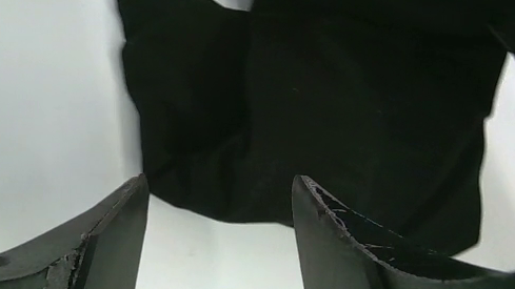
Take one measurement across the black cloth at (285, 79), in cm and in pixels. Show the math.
Physical size ≈ 25.4 cm
Endpoints: (123, 47), (484, 119)
Size in the image = √((484 - 123)² + (119 - 47)²) = 368 px
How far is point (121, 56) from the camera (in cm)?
25.9
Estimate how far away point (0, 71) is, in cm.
23.3
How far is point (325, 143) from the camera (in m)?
0.22
